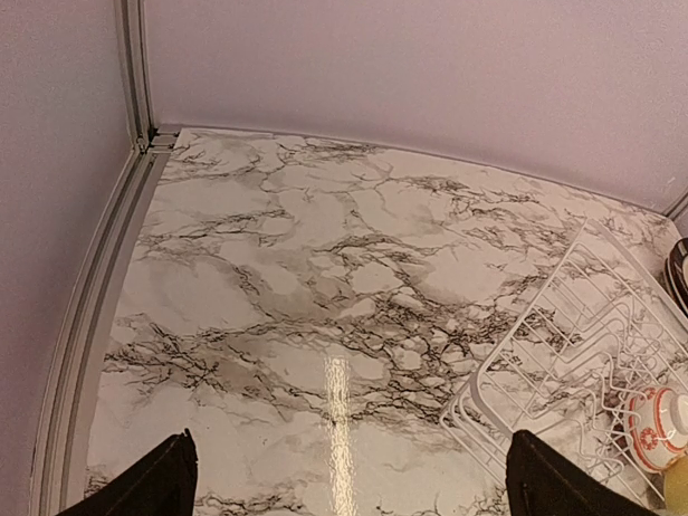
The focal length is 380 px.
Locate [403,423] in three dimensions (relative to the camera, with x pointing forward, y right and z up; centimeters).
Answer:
(31.6, 5.4, -15.0)

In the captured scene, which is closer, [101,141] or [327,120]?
[101,141]

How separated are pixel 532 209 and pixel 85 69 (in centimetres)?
65.1

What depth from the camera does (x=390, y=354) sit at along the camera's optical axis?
14.01 inches

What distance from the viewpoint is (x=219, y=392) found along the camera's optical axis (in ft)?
0.984

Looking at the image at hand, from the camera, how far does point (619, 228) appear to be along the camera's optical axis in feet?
1.975

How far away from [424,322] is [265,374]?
0.567ft

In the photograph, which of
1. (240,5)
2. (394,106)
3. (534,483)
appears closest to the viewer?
(534,483)

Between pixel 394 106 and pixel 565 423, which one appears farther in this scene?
pixel 394 106

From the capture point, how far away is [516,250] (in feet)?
1.596

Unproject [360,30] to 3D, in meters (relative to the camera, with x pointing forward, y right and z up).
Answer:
(0.431, 0.021, 0.296)

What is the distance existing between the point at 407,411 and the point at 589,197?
59.5 cm

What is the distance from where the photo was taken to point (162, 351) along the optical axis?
0.310 m

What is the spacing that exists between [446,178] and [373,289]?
24.8cm

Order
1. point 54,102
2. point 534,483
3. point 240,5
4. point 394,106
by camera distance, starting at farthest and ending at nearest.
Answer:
point 394,106 > point 240,5 > point 54,102 > point 534,483

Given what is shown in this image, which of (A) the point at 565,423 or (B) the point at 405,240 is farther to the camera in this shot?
(B) the point at 405,240

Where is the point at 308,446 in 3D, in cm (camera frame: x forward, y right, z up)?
(28.8, -3.0, -15.7)

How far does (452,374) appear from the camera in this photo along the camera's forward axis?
355 millimetres

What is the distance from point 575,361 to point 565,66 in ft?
1.410

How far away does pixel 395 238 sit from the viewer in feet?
1.476

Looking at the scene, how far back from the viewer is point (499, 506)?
277mm

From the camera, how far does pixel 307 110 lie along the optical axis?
524 mm

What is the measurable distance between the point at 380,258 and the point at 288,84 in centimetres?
27.9
